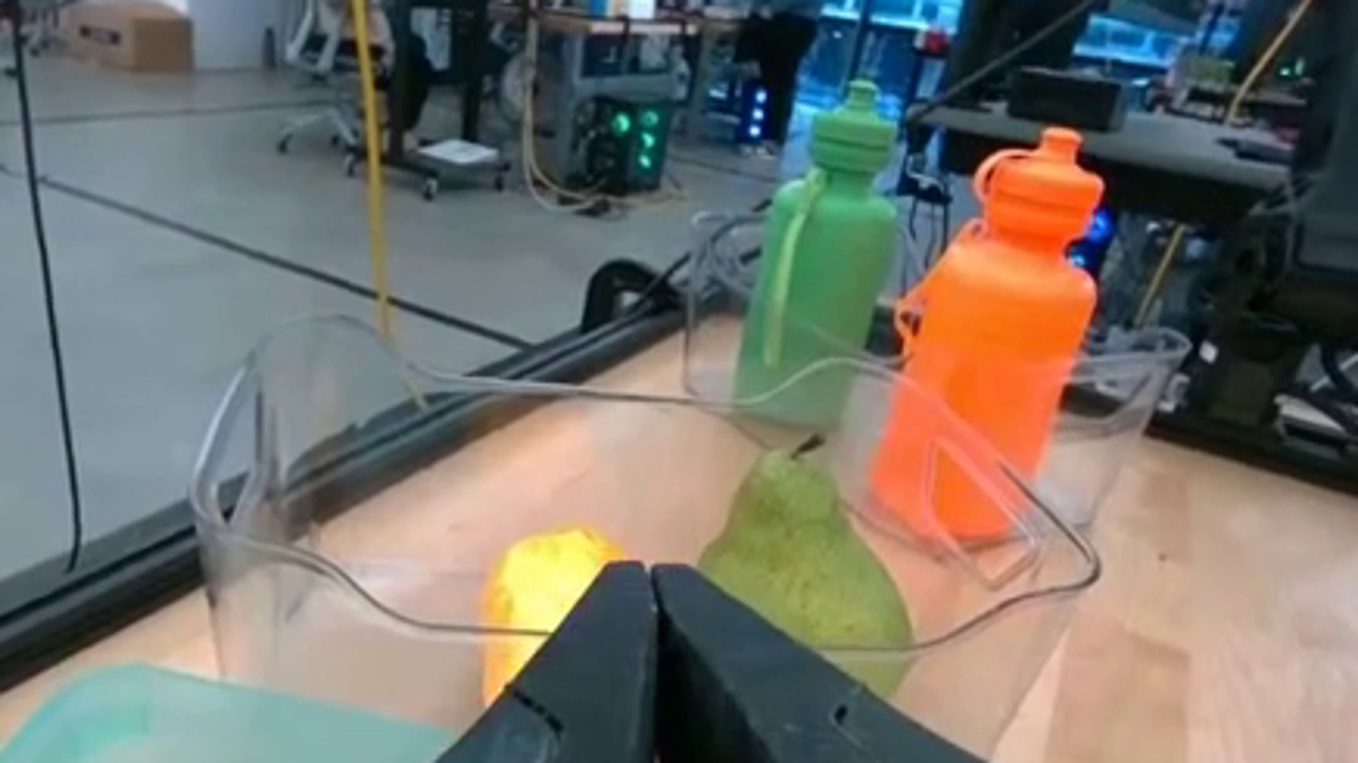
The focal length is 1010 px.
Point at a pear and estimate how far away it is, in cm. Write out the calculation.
Location: (817, 565)
Edges: (735, 498), (908, 620)
Span in the image = √((908 - 735)² + (620 - 498)²) = 212 px
True span ≈ 6.8 cm
Depth = focal length · true span / span in the image = 1010 · 6.8 / 212 = 32.4 cm
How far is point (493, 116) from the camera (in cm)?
459.0
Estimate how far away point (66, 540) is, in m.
1.782
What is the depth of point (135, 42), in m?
5.343
